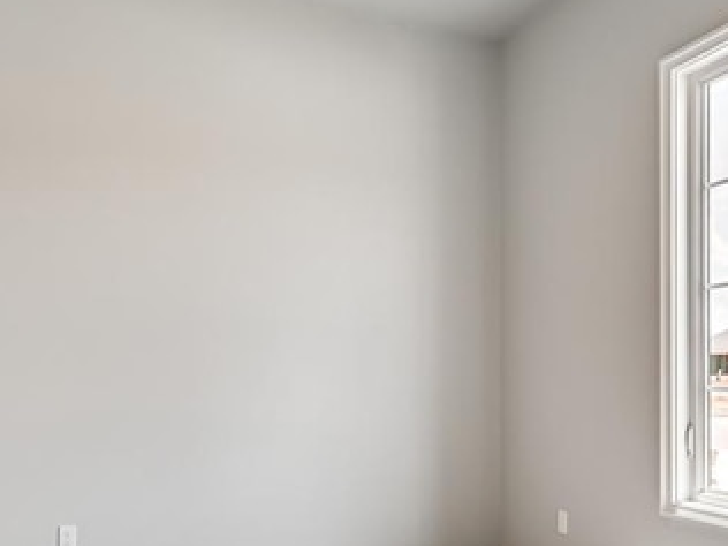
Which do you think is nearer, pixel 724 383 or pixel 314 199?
pixel 724 383

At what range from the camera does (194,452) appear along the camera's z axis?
384 centimetres

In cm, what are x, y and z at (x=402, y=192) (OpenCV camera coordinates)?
(22, -44, 449)

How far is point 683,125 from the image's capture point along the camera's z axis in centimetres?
340

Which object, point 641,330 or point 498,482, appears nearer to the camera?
point 641,330

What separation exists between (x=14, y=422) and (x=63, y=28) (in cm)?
187

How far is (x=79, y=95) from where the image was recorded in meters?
3.86

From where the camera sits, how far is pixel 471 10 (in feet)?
14.5

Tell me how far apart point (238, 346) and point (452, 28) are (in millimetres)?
2214

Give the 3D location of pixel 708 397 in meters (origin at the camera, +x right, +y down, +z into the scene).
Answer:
(1.47, 0.53, 3.20)

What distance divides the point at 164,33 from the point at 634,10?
7.41ft

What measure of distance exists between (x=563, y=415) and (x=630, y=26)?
1.89 metres

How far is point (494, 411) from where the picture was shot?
178 inches

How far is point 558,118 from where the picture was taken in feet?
13.8

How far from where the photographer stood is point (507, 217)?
463 cm

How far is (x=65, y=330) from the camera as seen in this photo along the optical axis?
368 cm

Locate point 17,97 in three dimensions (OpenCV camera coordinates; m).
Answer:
(-1.59, -0.79, 3.76)

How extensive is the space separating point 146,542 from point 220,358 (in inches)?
38.6

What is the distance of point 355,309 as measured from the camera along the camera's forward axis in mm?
4291

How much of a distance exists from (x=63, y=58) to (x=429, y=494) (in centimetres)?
293

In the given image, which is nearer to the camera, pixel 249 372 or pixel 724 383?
pixel 724 383
